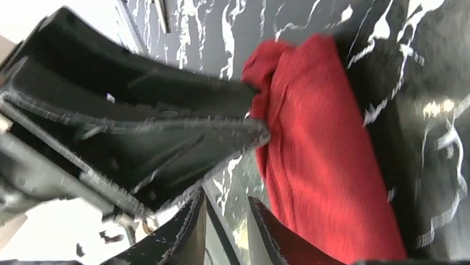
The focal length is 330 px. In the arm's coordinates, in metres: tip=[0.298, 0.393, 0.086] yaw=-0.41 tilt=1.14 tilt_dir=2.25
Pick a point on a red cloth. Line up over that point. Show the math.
Red cloth: at (319, 166)
Where the gripper would land: (308, 176)
Offset right in the image ≈ 0.008 m
Offset up in the image ≈ 0.009 m
Image right, in the arm's axes = (cos(yaw), sin(yaw)) = (cos(-0.41), sin(-0.41)) = (0.917, -0.399)
Image up, in the arm's axes = (-sin(yaw), cos(yaw)) = (0.399, 0.917)
Move = offset right * image right + offset up * image up = 0.008 * (0.917, -0.399) + 0.009 * (0.399, 0.917) = (0.011, 0.005) m
Goal = tip + move = (0.298, 0.393) + (0.011, 0.005) = (0.309, 0.398) m
Distance to move = sqrt(0.011^2 + 0.005^2) = 0.012 m
Lined up to begin with (within 0.02 m)? 0.012 < 0.02, so yes
